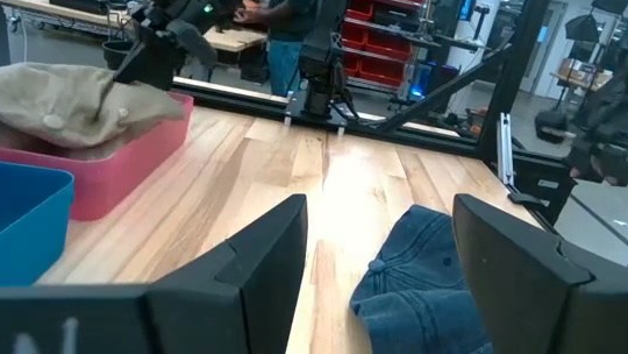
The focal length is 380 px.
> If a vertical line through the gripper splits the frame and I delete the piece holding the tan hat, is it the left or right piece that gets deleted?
Left
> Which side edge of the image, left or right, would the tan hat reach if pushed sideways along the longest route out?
Right
